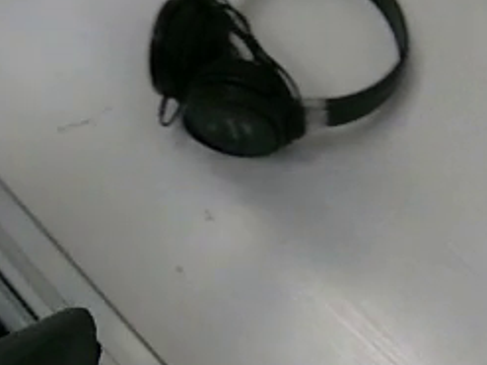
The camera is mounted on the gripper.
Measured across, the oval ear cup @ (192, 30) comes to 4 cm.
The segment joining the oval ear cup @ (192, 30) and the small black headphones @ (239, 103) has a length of 6 cm.
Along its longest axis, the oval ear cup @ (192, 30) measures 6 cm.
